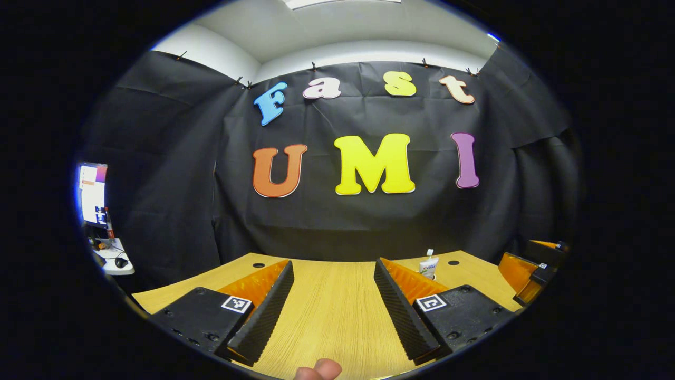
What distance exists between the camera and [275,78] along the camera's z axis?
78.6cm

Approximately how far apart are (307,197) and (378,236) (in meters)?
0.35

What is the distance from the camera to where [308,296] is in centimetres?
39.6

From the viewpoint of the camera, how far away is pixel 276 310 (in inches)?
3.01

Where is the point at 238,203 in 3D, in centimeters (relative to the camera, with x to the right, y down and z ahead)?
(-48.4, 5.7, 73.1)

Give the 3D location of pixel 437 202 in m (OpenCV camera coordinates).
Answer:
(0.425, 0.043, 0.614)

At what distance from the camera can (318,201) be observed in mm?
700

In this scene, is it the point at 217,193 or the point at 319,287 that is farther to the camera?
the point at 217,193

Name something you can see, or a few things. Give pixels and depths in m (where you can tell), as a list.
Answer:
- monitor [92,192]
- toothpaste [428,265]: 0.330 m
- desktop [332,316]: 0.303 m

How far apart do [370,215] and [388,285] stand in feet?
1.86

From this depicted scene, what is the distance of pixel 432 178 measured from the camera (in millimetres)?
617

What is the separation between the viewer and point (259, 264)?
0.60 meters

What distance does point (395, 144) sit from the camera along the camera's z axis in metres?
0.64

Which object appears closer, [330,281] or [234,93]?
[330,281]

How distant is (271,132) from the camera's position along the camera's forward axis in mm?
756

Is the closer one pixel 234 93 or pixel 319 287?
pixel 319 287

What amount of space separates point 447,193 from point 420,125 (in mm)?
356

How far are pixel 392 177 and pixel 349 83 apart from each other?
600 millimetres
